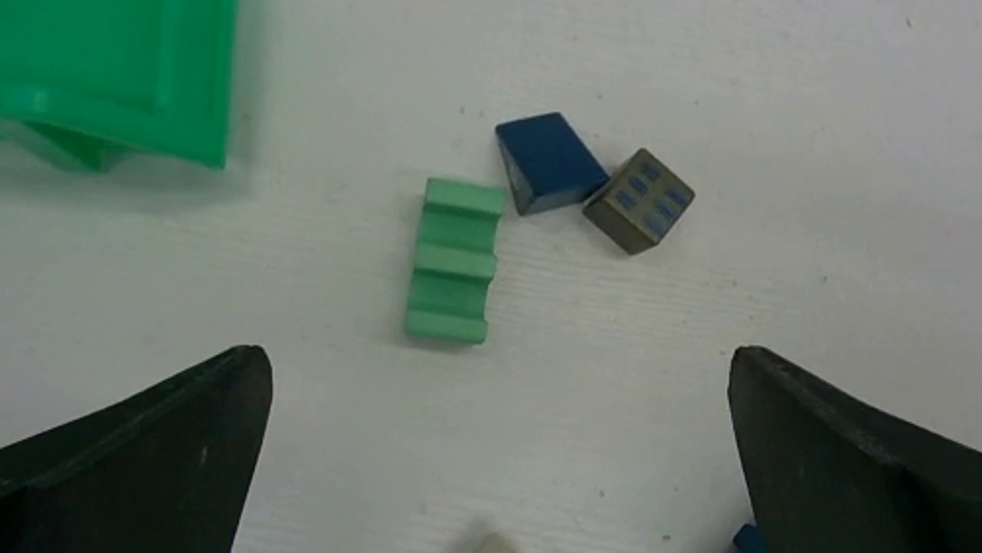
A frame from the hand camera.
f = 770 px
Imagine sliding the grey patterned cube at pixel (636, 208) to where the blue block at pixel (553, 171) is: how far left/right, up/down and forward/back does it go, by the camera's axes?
32 millimeters left, then 14 millimeters up, then 1 millimeter back

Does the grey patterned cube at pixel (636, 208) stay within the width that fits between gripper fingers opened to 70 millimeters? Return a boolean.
true

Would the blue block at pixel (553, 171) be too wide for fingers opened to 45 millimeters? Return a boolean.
false

